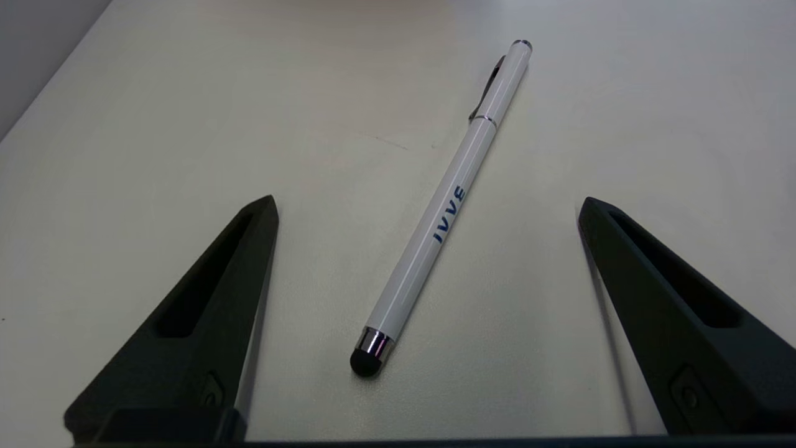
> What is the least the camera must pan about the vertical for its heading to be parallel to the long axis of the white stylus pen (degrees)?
25°
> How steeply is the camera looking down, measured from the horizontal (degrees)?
60°
